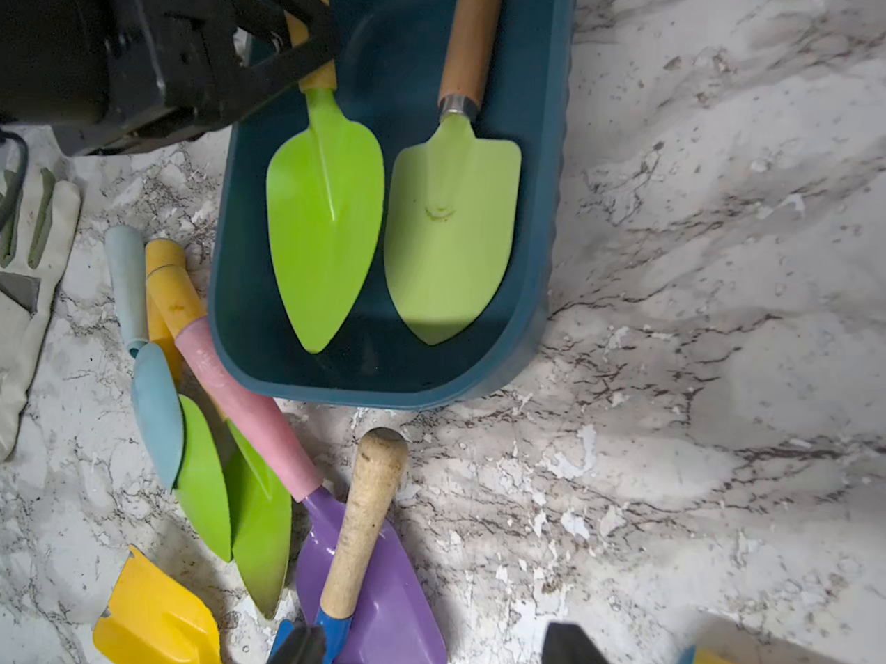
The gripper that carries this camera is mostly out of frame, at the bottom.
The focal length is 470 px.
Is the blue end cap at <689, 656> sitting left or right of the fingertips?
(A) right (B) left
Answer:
A
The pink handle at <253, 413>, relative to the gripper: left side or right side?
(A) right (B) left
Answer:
B
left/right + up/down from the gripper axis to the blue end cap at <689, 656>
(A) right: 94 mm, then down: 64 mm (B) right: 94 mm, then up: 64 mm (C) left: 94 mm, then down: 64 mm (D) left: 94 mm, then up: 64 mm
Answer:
A
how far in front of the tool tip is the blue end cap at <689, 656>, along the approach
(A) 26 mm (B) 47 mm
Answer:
B
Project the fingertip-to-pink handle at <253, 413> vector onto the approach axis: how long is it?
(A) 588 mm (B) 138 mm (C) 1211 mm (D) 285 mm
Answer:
B
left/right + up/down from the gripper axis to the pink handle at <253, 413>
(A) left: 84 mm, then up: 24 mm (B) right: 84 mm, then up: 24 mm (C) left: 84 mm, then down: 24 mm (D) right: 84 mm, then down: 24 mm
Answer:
C
